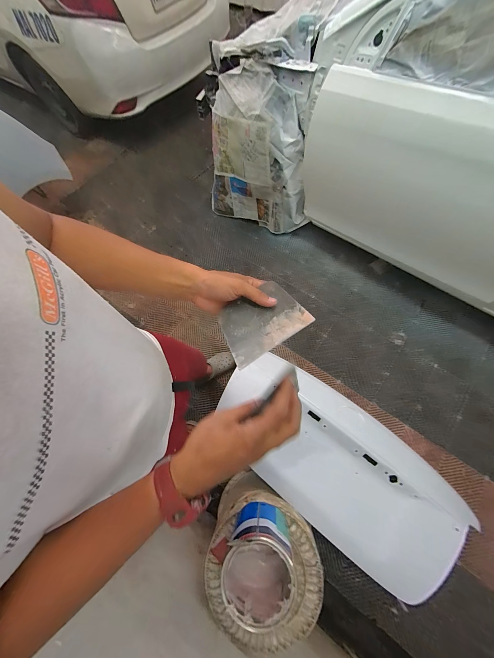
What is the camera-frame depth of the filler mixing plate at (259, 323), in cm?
39.4
